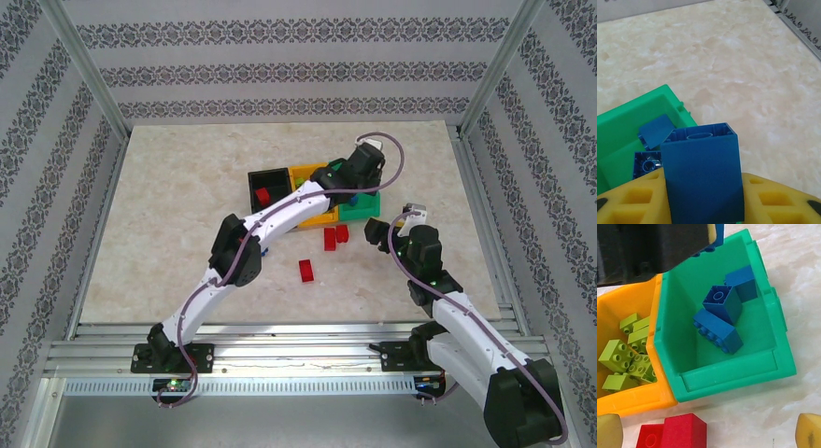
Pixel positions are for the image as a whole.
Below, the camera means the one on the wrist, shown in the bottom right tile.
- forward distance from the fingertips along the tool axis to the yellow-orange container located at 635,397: 133 mm
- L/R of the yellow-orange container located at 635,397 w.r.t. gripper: left
